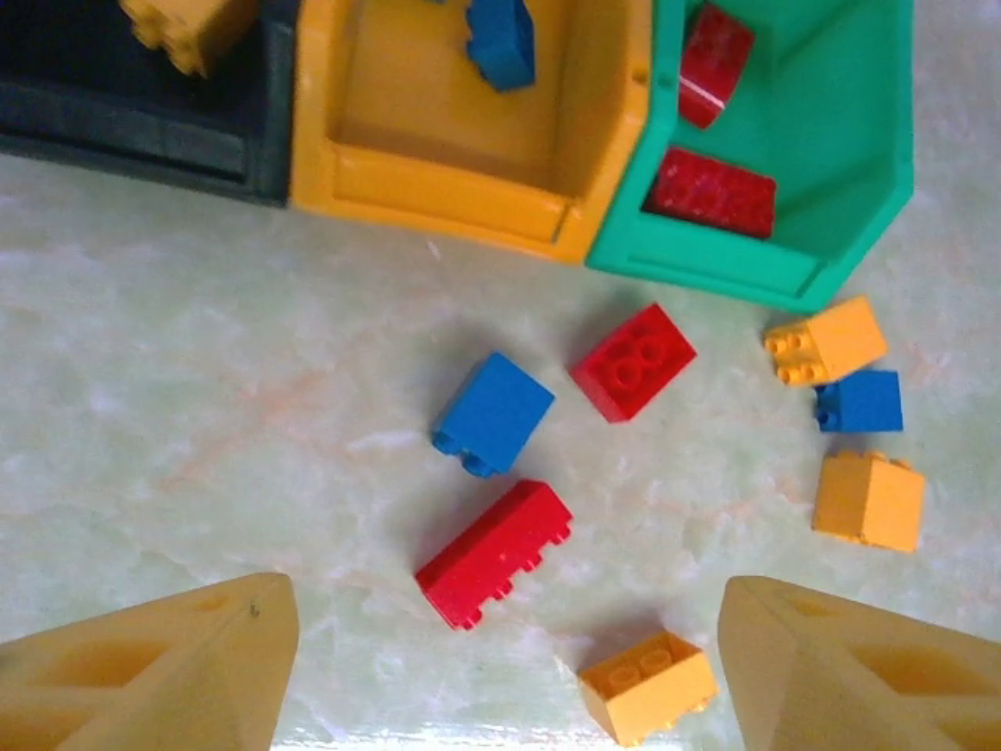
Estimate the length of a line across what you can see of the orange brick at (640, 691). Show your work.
Actual size ≈ 5.4 cm
Endpoints: (592, 716), (708, 658)
Size in pixels = sqrt((708 - 592)^2 + (716 - 658)^2) = 130 px
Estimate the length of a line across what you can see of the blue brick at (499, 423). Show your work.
Actual size ≈ 3.4 cm
Endpoints: (458, 392), (525, 443)
Size in pixels = sqrt((525 - 458)^2 + (443 - 392)^2) = 84 px
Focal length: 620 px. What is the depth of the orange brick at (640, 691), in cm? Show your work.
Depth = focal length * actual size / size in pixels = 620 * 5.4 / 130 = 25.8 cm
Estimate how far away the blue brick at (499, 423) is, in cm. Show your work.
Depth = focal length * actual size / size in pixels = 620 * 3.4 / 84 = 25.1 cm
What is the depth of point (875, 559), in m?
0.319
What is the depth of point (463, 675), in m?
0.259
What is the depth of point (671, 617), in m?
0.286
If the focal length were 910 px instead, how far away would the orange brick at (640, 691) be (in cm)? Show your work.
Depth = focal length * actual size / size in pixels = 910 * 5.4 / 130 = 37.8 cm
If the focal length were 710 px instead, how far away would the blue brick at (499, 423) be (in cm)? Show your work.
Depth = focal length * actual size / size in pixels = 710 * 3.4 / 84 = 28.7 cm
